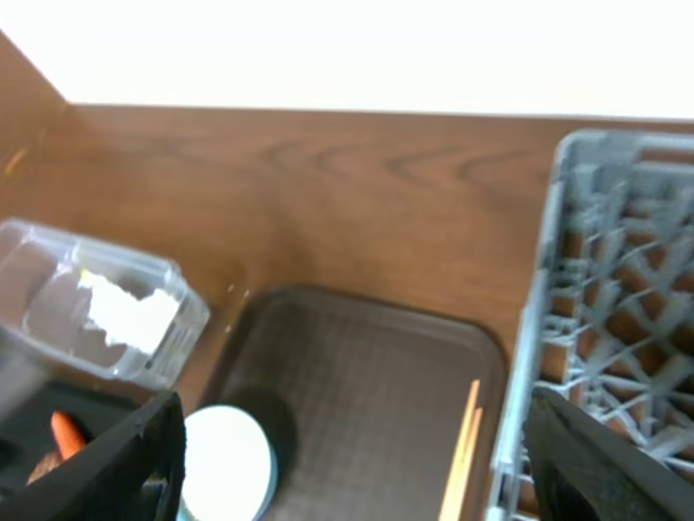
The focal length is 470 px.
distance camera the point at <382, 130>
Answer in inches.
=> approximately 26.3 in
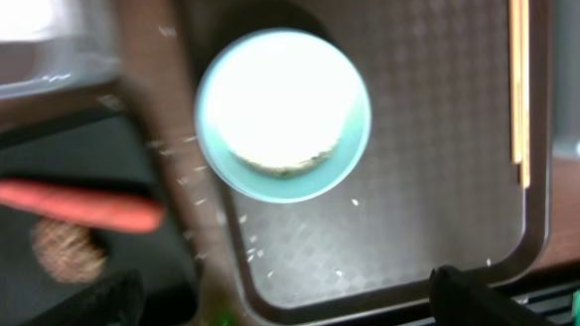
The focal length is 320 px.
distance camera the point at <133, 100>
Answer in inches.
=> approximately 10.3 in
